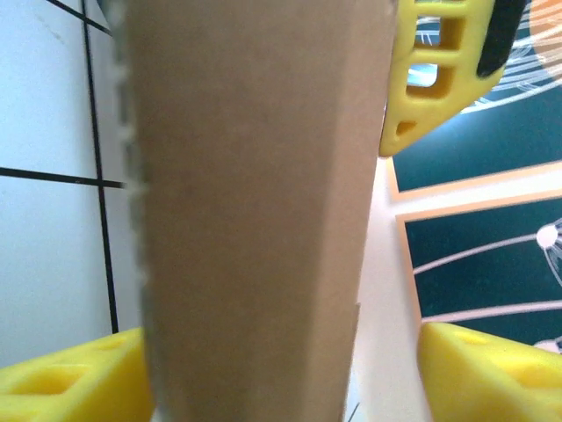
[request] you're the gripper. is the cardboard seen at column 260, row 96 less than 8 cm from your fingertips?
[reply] Yes.
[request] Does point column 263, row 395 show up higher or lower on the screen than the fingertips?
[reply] Lower.
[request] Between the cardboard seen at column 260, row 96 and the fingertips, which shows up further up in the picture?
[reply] The cardboard seen at column 260, row 96.
